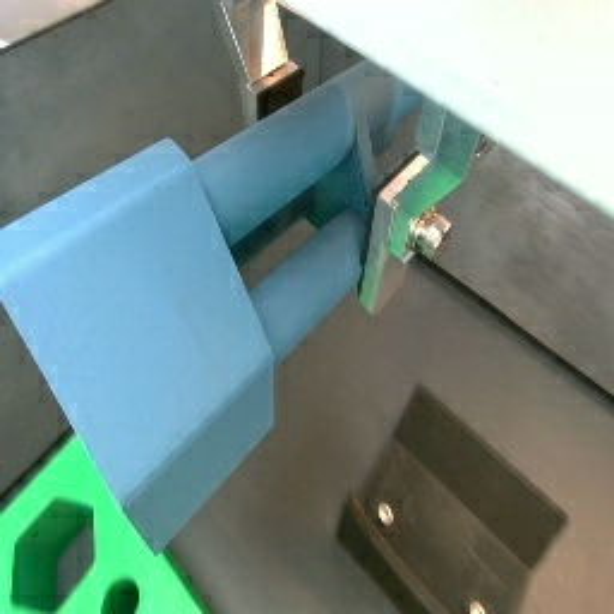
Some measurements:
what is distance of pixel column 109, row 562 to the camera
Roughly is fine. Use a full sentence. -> The range from the camera to pixel column 109, row 562 is 23 centimeters.
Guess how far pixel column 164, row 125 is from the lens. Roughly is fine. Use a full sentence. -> Seen from the camera, pixel column 164, row 125 lies at a depth of 35 centimeters.
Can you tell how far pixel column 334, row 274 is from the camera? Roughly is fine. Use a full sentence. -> Pixel column 334, row 274 appears at a camera distance of 13 centimeters.
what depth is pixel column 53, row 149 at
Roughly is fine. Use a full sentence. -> From the look of it, pixel column 53, row 149 is 30 centimeters from the camera.
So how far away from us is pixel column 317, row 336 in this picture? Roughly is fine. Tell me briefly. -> The depth at pixel column 317, row 336 is 36 centimeters.
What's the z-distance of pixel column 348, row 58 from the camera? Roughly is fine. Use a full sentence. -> Seen from the camera, pixel column 348, row 58 lies at a depth of 43 centimeters.
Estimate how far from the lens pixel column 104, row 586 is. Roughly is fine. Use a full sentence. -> Along the camera's viewing axis, pixel column 104, row 586 is 23 centimeters out.
